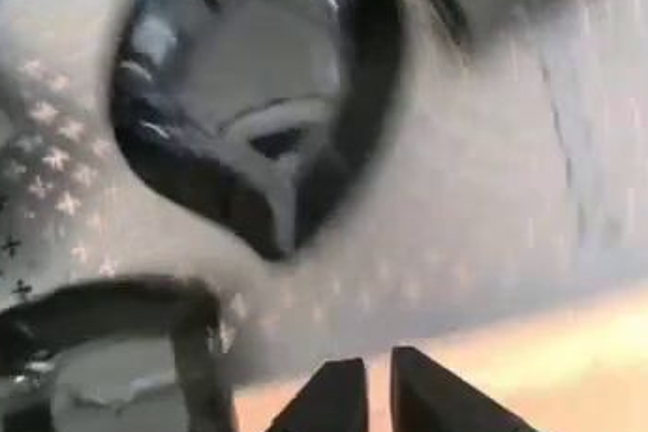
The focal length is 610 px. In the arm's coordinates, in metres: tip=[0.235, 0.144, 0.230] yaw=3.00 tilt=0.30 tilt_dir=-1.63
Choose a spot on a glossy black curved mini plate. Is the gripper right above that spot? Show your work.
Glossy black curved mini plate: at (258, 57)
Spot straight below the gripper: (354, 309)
Error right in the image ≈ -0.028 m
Error up in the image ≈ 0.074 m
Image right, in the arm's axes = (cos(yaw), sin(yaw)) = (cos(3.00), sin(3.00)) = (-0.990, 0.141)
Image up, in the arm's axes = (-sin(yaw), cos(yaw)) = (-0.141, -0.990)
Move = error right × image right + error up × image up = -0.028 × (-0.990, 0.141) + 0.074 × (-0.141, -0.990) = (0.017, -0.077) m
New position = tip + move = (0.235, 0.144) + (0.017, -0.077) = (0.252, 0.067) m
Length of the move = √(0.017² + (-0.077)²) = 0.079 m
Lined up (within 0.02 m)? 0.079 ≥ 0.02, so no
